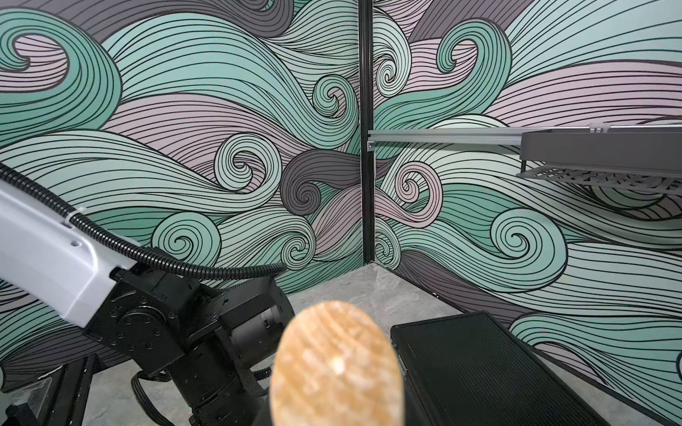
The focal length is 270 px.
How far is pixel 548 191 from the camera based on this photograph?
52.9 centimetres

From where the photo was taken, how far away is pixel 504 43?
53.1 centimetres

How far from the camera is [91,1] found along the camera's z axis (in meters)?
0.459

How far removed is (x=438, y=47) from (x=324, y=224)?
0.535 meters

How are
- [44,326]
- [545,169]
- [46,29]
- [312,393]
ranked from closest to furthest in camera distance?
[312,393] → [545,169] → [46,29] → [44,326]

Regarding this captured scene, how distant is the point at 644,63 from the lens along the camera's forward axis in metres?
0.396

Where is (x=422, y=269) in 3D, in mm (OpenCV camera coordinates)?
(242, 154, 820)

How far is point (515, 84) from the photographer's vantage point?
531 millimetres

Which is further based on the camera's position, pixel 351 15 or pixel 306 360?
pixel 351 15

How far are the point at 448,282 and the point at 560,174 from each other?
442mm

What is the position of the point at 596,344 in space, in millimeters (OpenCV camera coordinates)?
(465, 224, 513)

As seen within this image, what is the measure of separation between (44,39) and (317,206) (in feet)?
2.074

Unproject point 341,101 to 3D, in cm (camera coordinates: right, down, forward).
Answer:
(0.2, -31.3, 80.3)

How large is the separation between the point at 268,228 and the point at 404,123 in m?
0.467

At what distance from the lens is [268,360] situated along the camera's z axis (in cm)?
8.8

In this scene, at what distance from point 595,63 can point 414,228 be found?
1.637 feet

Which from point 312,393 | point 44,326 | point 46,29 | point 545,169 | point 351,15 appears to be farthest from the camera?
point 351,15

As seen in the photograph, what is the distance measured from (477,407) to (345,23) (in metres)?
0.856

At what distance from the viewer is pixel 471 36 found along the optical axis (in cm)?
57.7

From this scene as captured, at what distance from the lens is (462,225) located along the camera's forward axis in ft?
2.266

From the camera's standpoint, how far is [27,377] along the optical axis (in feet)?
1.651

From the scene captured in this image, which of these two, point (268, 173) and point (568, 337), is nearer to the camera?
point (568, 337)
